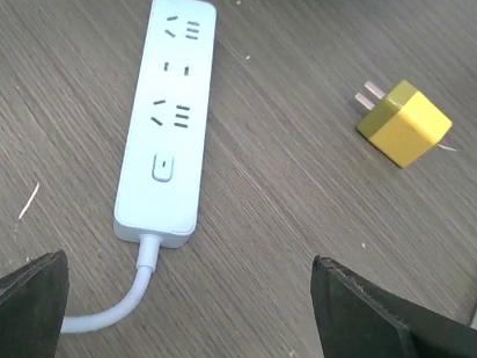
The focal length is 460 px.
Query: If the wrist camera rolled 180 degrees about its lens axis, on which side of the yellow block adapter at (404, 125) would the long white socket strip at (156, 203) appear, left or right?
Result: right
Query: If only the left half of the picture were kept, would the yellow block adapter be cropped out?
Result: yes
